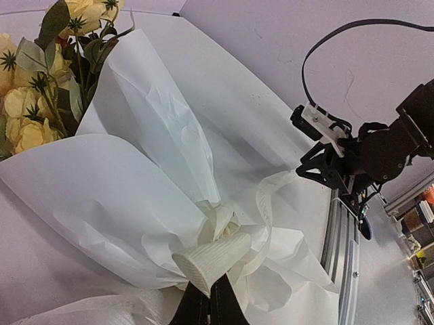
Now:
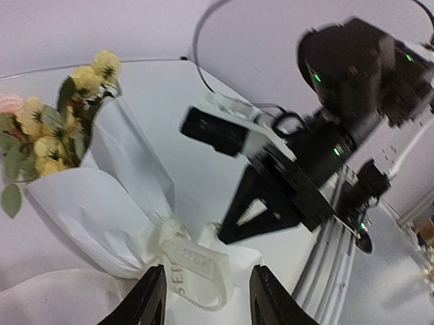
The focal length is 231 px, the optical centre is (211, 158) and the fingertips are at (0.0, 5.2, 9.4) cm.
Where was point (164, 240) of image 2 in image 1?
[220, 234]
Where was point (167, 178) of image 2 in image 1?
[207, 147]
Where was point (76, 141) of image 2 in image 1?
[71, 92]
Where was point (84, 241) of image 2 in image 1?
[99, 251]
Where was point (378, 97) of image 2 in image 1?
out of view
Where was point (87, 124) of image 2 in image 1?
[87, 67]
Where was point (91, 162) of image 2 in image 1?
[97, 124]
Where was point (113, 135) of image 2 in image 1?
[138, 82]
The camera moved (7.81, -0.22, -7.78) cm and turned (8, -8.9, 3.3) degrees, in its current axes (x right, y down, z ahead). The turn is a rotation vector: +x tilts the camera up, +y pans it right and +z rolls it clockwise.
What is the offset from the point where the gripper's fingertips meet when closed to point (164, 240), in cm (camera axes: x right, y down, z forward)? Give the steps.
Match in image 1: (220, 234)
Lens distortion: small
Without the rotation = (220, 234) rotated by (-8, 8.9, -3.3) degrees = (264, 272)
Parallax in x = 264 − 164 = 100 px
Pixels from centre = 264 − 211 = 53 px
Depth = (focal length × move right − pixels from centre × move ahead) / parallax = (231 × 7.81 − 53 × (-7.78)) / 100 = (1804.11 − (-412.34)) / 100 = 2216.45 / 100 = 22.2 cm
Right of the camera ≈ -4.7 cm
Down from the camera ≈ 8.4 cm
From the fingertips = (right, down, depth) − fingertips = (-4.7, 8.4, 22.2) − (0.0, 5.2, 9.4) = (-4.7, 3.2, 12.8) cm
If I closed now, would that point be between the fingertips? no
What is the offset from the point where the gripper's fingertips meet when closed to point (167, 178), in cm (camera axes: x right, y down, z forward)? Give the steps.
Match in image 1: (207, 147)
Lens distortion: small
Without the rotation = (207, 147) rotated by (-8, 8.9, -3.3) degrees = (243, 179)
Parallax in x = 243 − 167 = 76 px
Pixels from centre = 243 − 211 = 32 px
Depth = (focal length × move right − pixels from centre × move ahead) / parallax = (231 × 7.81 − 32 × (-7.78)) / 76 = (1804.11 − (-248.96)) / 76 = 2053.07 / 76 = 27.0 cm
Right of the camera = (x − centre x) × depth / focal length = (167 − 211) × 27.0 / 231 = -5.1 cm
Down from the camera = (y − centre y) × depth / focal length = (178 − 158) × 27.0 / 231 = 2.3 cm
From the fingertips = (right, down, depth) − fingertips = (-5.1, 2.3, 27.0) − (0.0, 5.2, 9.4) = (-5.1, -2.9, 17.6) cm
If I closed now, would that point be between the fingertips? no
